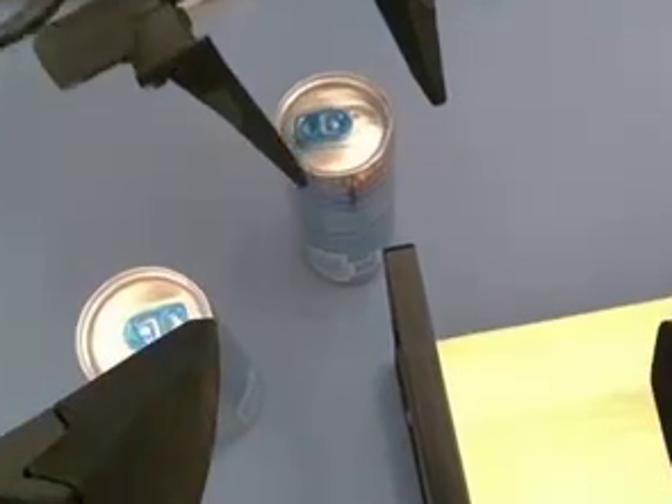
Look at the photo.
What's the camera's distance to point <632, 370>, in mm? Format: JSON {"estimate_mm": 361}
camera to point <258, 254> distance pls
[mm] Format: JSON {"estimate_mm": 436}
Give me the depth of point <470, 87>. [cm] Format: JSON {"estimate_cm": 47.1}
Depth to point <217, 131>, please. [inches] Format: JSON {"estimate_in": 18.4}
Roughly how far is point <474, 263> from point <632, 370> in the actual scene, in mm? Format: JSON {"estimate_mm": 108}
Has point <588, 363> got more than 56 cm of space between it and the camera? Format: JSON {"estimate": false}
